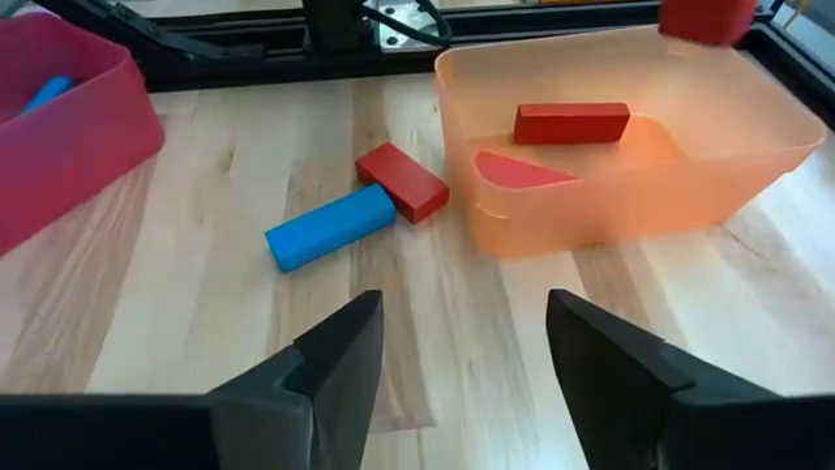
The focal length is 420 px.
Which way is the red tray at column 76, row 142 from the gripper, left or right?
Left

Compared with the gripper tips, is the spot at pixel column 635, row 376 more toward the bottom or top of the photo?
Bottom

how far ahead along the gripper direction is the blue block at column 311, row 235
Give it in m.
About 0.136 m

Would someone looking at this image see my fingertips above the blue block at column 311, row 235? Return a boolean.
False

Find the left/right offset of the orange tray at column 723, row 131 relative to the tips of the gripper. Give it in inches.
Right: 7.3 in

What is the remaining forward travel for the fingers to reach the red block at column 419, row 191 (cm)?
About 16.4 cm

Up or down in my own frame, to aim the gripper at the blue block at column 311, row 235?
Down

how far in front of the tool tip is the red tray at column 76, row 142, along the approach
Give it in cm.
About 16.9 cm

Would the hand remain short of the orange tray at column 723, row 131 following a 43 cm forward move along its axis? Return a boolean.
False

